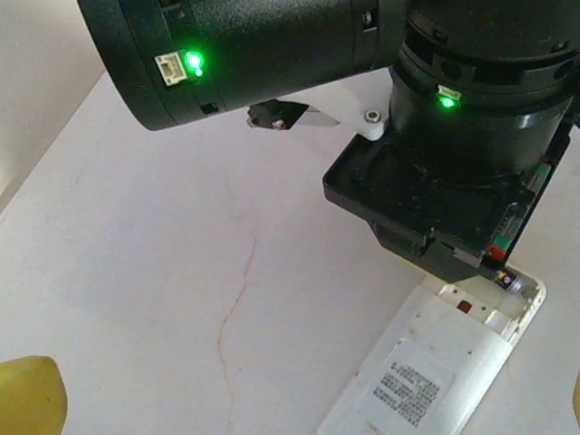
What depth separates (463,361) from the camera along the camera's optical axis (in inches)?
9.27

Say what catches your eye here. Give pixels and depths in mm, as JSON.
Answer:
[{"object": "white remote", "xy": [433, 394], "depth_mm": 236}, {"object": "thin brown crack", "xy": [225, 322], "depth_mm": 323}]

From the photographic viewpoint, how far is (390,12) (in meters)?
0.097

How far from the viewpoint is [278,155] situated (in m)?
0.367

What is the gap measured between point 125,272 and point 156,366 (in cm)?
8.2

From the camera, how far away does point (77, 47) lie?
1.711ft

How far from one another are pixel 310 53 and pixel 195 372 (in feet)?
0.844

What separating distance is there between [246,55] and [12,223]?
44.5 centimetres

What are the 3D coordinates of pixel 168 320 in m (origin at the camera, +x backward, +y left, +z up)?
(-0.344, 0.080, -0.067)

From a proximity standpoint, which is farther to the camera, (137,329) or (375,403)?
(137,329)

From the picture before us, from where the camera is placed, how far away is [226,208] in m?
0.365

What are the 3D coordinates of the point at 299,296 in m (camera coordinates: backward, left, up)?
(-0.308, -0.006, -0.047)

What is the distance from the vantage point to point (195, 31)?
93 mm

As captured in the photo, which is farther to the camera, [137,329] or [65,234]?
[65,234]

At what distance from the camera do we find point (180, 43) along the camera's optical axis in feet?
0.307

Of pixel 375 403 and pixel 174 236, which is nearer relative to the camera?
pixel 375 403

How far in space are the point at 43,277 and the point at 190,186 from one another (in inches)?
5.64

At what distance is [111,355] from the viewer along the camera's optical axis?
0.352 m
